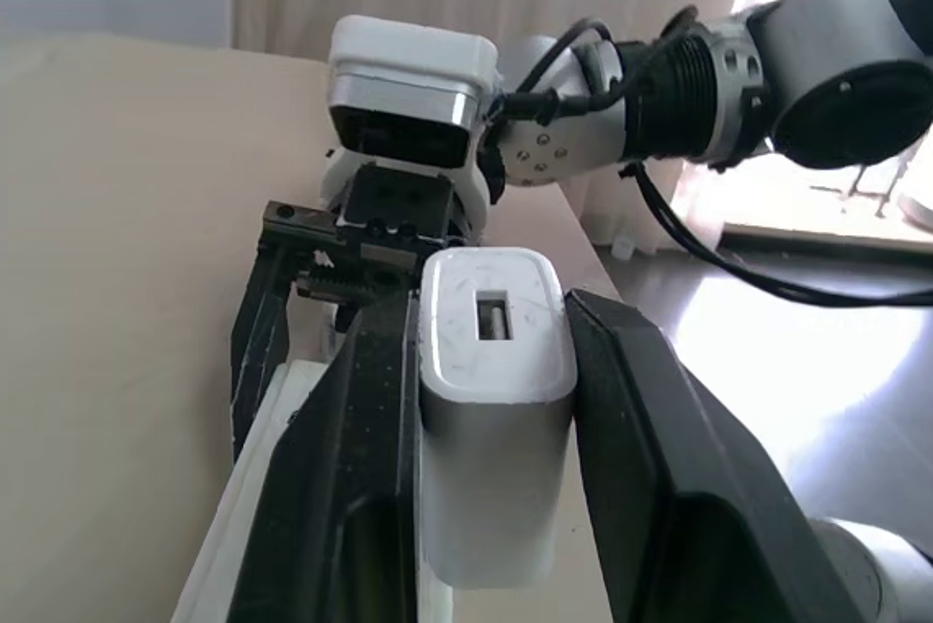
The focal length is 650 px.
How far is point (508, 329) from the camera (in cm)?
9.4
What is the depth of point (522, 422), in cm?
8.4
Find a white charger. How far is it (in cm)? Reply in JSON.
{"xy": [492, 435], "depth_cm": 8.6}
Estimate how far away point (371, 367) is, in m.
0.076
